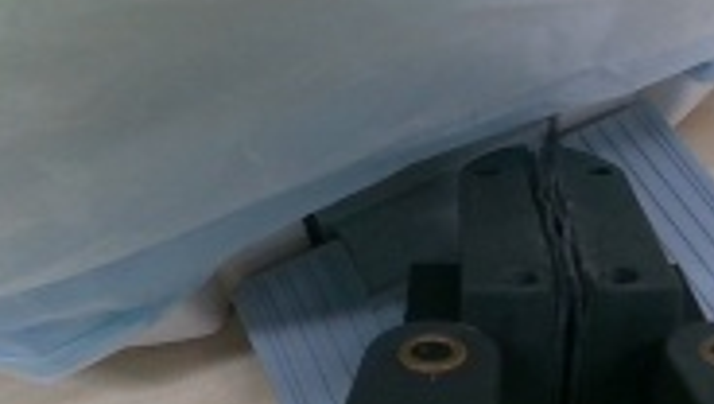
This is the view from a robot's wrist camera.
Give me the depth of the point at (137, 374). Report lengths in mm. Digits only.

122

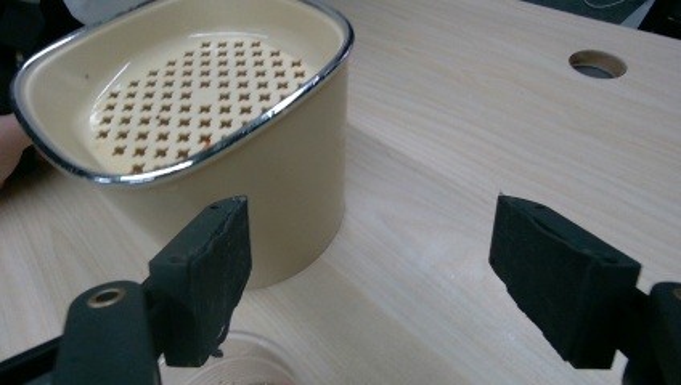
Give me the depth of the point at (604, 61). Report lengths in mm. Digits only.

349

